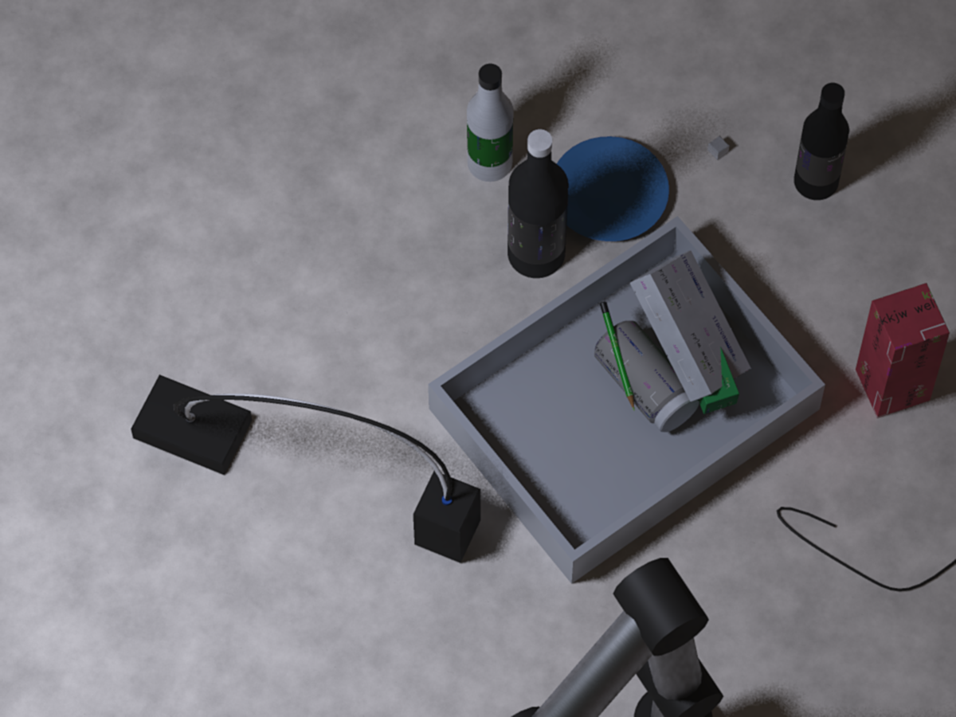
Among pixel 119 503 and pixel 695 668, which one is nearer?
pixel 695 668

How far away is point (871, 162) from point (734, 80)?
0.217m

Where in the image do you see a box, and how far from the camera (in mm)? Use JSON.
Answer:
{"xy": [689, 324], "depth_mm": 4112}

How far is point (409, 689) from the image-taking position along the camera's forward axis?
13.251 ft

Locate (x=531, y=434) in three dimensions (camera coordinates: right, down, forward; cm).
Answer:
(6.9, 9.7, 418.3)

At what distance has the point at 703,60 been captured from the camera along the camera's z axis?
14.512 feet

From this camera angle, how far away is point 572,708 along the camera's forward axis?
3605 mm

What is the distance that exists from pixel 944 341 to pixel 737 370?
269 mm

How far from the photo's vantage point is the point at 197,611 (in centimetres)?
408.3

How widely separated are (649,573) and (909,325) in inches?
25.33

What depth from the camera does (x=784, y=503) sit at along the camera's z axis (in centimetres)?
414.5

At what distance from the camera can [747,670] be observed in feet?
13.284

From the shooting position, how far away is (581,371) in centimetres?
422.1

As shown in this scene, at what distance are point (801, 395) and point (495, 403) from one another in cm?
39.3

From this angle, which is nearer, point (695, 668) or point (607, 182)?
point (695, 668)

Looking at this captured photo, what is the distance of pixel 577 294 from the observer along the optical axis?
419.2cm

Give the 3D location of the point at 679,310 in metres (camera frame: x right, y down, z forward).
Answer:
(0.252, -0.060, 4.108)
